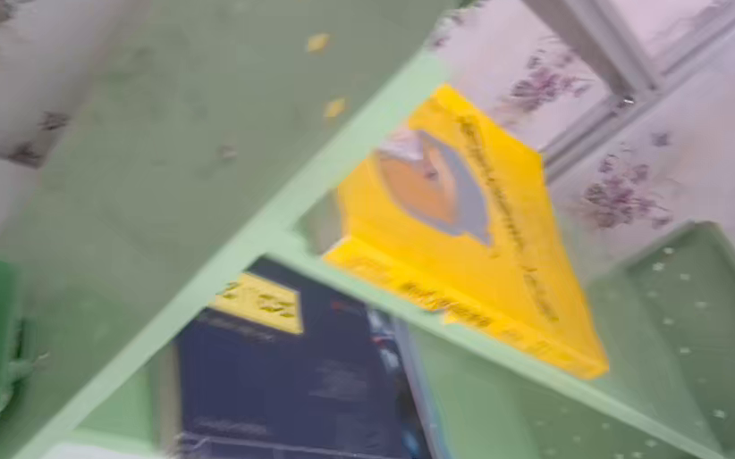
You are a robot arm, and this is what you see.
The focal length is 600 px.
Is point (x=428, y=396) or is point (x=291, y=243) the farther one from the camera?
point (x=428, y=396)
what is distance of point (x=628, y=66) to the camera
approximately 72.9 centimeters
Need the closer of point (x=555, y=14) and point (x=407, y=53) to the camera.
point (x=407, y=53)
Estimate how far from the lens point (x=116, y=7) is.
approximately 48.7 centimeters
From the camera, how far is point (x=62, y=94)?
approximately 50.7 centimeters
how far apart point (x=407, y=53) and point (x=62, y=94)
approximately 44.3 centimeters
